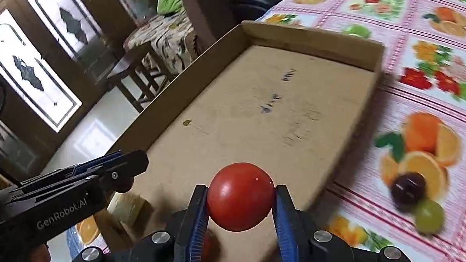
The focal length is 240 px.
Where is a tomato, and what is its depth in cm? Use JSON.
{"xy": [240, 195], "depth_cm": 10.3}
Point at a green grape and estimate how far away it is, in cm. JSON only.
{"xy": [428, 212], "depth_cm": 11.5}
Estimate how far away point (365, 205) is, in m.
0.155
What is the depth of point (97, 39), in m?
2.461
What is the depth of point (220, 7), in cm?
126.4
